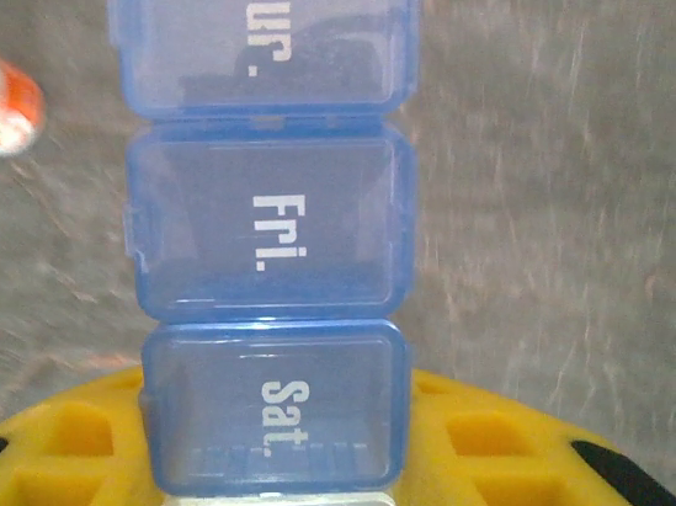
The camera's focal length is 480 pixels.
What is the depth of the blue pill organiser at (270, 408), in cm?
7.0
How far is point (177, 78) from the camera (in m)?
0.064
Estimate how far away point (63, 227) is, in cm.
23.1
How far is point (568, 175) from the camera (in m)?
0.196
